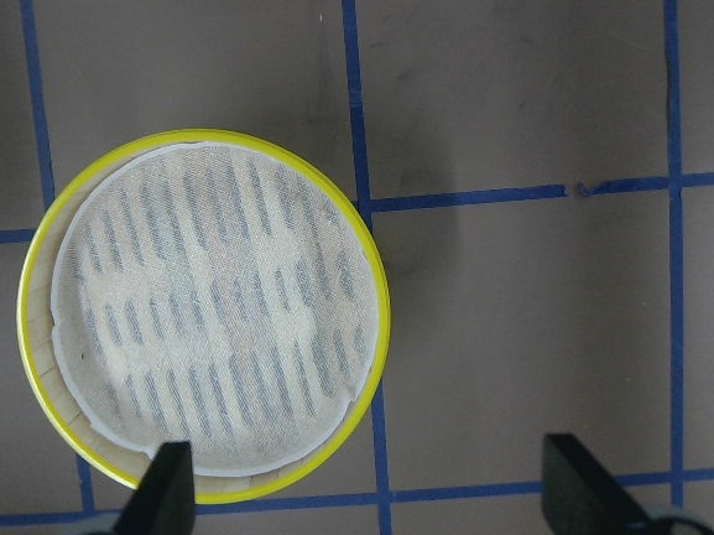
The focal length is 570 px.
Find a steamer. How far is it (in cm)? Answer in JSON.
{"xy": [204, 312], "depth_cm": 38.6}
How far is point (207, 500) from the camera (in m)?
0.35
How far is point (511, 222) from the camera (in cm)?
44.4
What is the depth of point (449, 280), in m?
0.45
